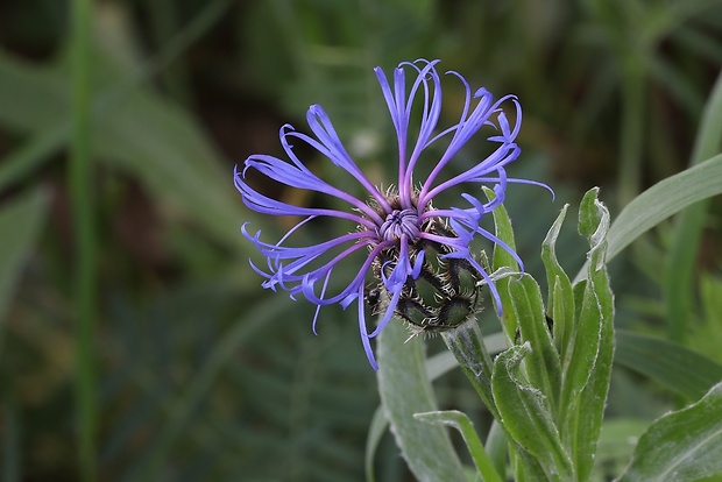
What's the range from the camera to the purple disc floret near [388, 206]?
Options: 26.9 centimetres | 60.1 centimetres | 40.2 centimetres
26.9 centimetres
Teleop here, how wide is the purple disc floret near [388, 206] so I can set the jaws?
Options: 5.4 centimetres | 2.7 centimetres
5.4 centimetres
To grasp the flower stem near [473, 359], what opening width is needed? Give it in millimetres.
5 millimetres.
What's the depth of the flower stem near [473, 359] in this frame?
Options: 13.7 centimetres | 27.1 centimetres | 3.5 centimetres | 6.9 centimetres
27.1 centimetres
